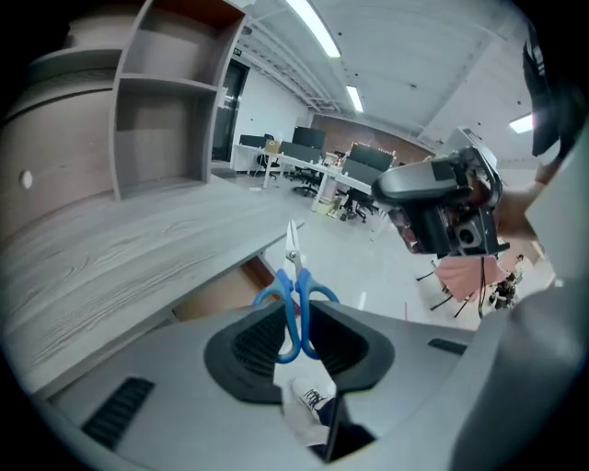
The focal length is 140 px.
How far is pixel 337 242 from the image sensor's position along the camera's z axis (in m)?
1.534

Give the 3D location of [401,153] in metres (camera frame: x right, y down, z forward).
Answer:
(2.745, -2.178, 2.791)

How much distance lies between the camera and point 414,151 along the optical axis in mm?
2611

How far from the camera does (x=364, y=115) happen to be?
2.801 m

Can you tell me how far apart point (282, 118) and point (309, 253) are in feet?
10.991

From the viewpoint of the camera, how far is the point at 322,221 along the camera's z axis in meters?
1.894

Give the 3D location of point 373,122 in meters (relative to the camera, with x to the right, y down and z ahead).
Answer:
(2.042, -3.041, 2.811)

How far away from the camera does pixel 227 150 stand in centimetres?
236.4

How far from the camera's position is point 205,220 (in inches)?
7.96

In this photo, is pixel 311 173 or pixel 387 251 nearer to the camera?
pixel 387 251

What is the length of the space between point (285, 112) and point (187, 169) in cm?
365.1

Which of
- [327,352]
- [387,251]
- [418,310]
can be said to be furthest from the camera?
[387,251]

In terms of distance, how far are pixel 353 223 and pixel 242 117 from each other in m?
2.889

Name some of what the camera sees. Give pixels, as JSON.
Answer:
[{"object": "shelves", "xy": [155, 128]}]

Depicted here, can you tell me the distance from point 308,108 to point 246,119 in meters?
2.046

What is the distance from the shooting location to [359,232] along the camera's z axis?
1.883 metres

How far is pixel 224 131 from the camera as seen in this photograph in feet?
6.760

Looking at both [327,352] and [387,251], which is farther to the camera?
[387,251]
